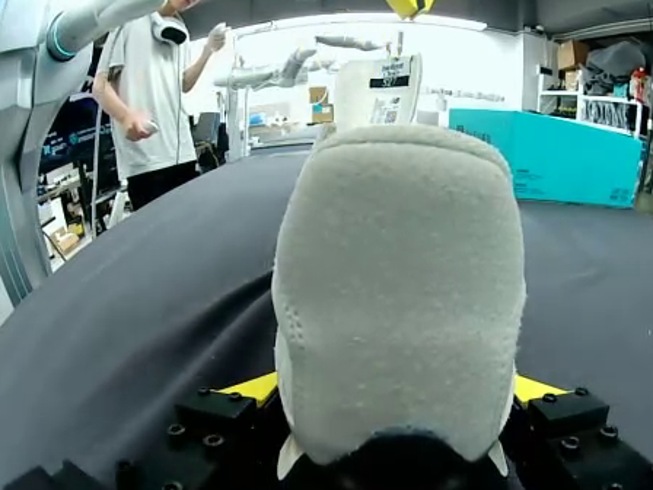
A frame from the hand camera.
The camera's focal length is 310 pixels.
Operator: Between the spot at pixel 188,183 and the spot at pixel 333,29, which is at greater depth?
Robot: That's the spot at pixel 333,29.
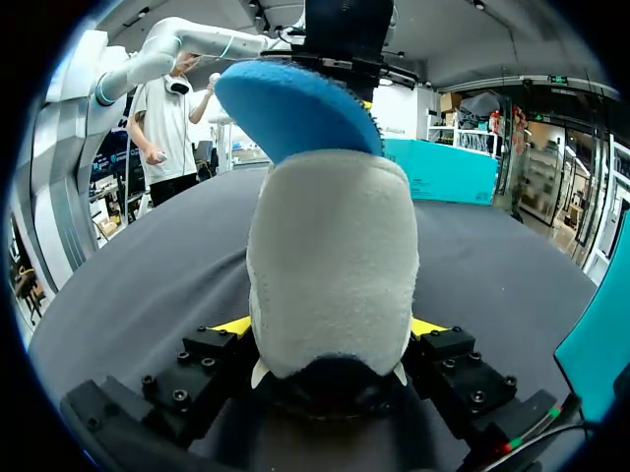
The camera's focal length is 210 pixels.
Operator: Between the spot at pixel 466,266 and the spot at pixel 233,208, which is at greater depth?
Robot: That's the spot at pixel 233,208.
